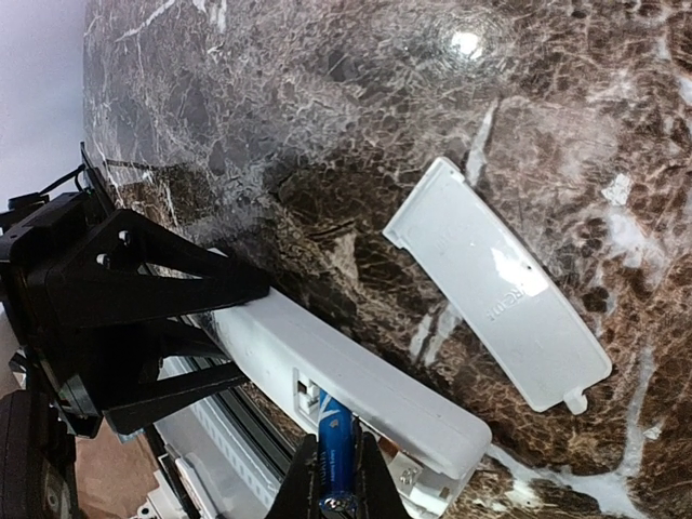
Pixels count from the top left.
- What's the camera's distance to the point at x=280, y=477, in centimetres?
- 21 centimetres
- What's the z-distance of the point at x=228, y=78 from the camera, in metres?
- 0.14 metres
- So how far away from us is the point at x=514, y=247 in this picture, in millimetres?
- 74 millimetres
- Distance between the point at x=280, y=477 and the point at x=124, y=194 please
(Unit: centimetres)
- 29 centimetres
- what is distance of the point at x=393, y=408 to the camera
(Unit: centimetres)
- 9 centimetres
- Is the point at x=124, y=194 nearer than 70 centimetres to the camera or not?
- yep
